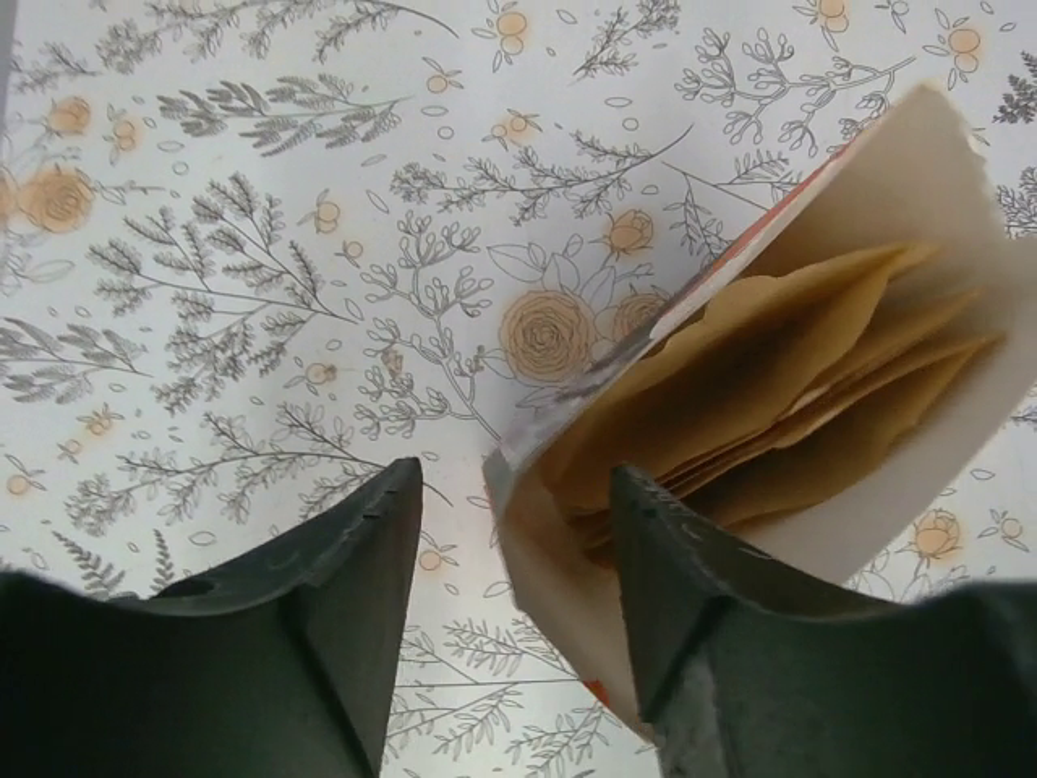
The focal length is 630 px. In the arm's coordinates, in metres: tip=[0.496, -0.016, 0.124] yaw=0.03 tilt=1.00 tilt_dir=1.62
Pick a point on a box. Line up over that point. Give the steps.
Box: at (948, 187)
Going straight down, the gripper lands at: (522, 479)
Error right in the image ~ 0.095 m
Error up in the image ~ 0.064 m
Image right, in the arm's axes = (cos(yaw), sin(yaw)) = (cos(0.03), sin(0.03)) = (1.000, 0.030)
Image up, in the arm's axes = (-sin(yaw), cos(yaw)) = (-0.030, 1.000)
Move = error right * image right + error up * image up = 0.095 * (1.000, 0.030) + 0.064 * (-0.030, 1.000) = (0.093, 0.067) m
Target = tip + move = (0.496, -0.016) + (0.093, 0.067) = (0.589, 0.051) m
Length of the move = sqrt(0.093**2 + 0.067**2) = 0.115 m
Lined up already (within 0.02 m)? 0.115 >= 0.02, so no
